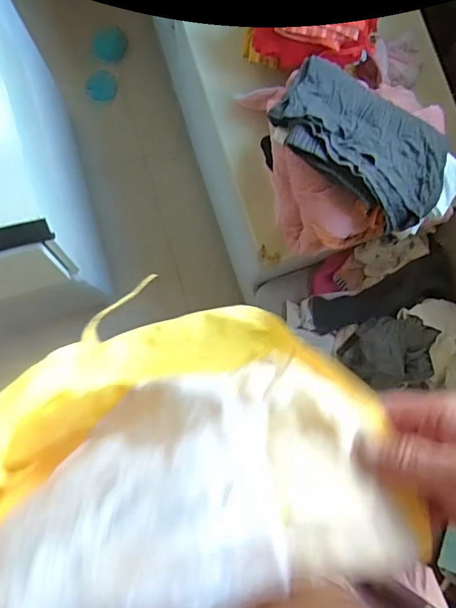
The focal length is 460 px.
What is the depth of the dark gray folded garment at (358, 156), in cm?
70.3
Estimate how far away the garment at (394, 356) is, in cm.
93.5
